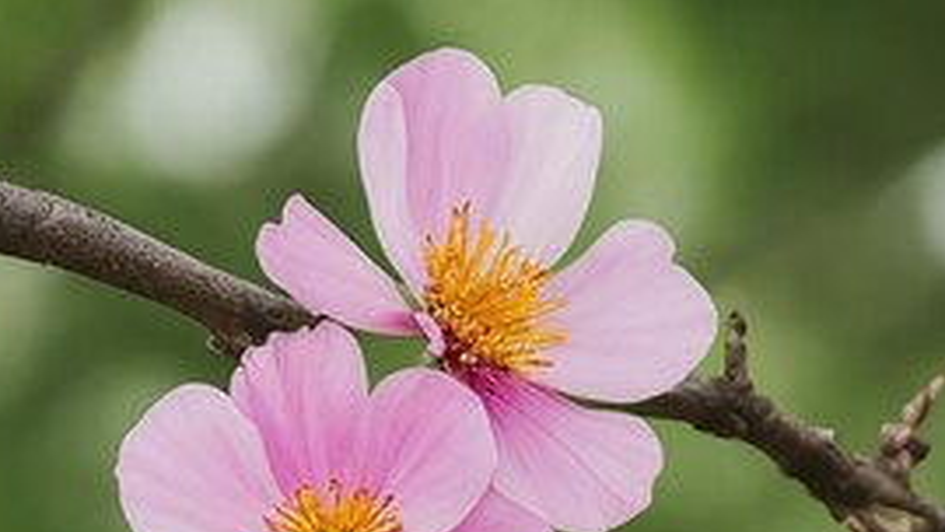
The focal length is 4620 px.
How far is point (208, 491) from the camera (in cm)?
35.2
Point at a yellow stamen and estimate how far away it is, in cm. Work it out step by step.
Position in the image: (488, 299)
Opposite edges: (446, 225), (530, 369)
Span in pixels = √((530 − 446)² + (369 − 225)²) = 167 px
True span ≈ 1.3 cm
Distance = focal length × true span ÷ span in pixels = 4620 × 1.3 ÷ 167 = 36.0 cm
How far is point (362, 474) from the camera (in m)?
0.351
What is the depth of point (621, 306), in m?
0.360
